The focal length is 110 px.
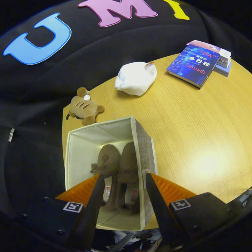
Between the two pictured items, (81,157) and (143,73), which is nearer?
(81,157)

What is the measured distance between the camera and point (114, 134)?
0.327m

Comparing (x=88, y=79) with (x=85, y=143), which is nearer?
(x=85, y=143)

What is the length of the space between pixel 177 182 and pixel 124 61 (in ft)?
2.213

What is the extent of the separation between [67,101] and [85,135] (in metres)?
0.495

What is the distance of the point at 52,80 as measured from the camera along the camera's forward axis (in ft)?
1.624

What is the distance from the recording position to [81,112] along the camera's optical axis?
484 millimetres

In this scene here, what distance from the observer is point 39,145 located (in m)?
0.687

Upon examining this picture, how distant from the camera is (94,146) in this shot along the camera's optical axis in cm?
38.9

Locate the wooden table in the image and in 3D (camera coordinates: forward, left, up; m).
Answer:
(213, 133), at (0.287, -0.277, -0.023)

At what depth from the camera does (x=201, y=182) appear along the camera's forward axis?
0.242 m

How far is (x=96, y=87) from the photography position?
1.976 ft

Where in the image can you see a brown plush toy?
(83, 108)

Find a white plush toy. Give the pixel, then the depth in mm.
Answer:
[136, 78], 370 mm

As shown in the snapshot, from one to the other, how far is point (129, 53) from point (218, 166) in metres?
0.694

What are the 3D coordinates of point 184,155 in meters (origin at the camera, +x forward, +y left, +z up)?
(0.302, -0.176, -0.099)

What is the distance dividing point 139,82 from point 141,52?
329 millimetres

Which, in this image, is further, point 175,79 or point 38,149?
point 38,149

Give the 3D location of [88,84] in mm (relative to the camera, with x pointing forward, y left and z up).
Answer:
(613, 220, 280)

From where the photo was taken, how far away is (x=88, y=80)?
58.7cm

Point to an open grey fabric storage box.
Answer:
[146,147]
